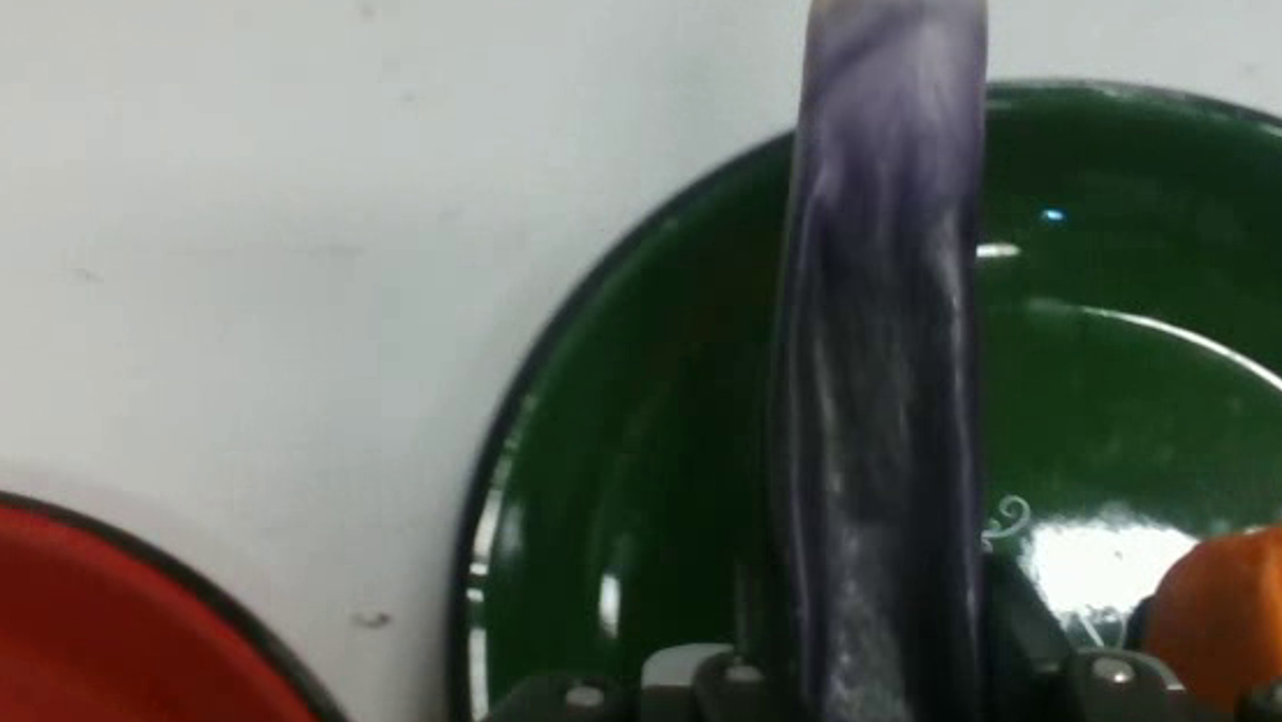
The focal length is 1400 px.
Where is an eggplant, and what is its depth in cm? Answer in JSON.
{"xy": [885, 359], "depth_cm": 17.1}
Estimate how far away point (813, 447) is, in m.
0.170
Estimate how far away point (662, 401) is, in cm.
27.9
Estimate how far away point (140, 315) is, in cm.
31.0
